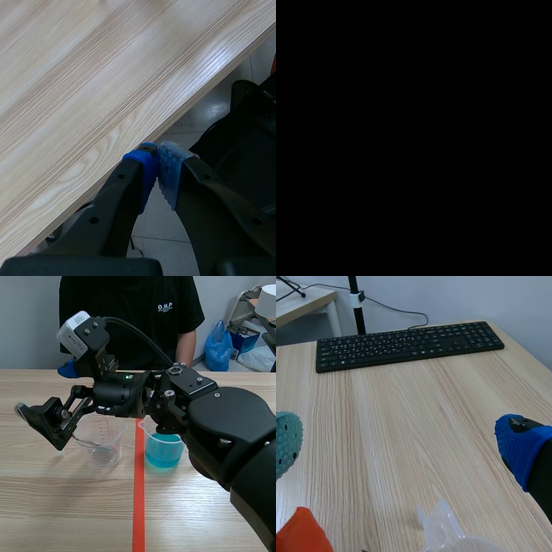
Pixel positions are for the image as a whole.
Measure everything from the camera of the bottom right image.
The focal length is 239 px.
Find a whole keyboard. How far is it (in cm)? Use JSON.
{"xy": [406, 345], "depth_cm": 53.2}
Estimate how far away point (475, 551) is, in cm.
18.1
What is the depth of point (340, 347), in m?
0.52
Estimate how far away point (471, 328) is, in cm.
58.5
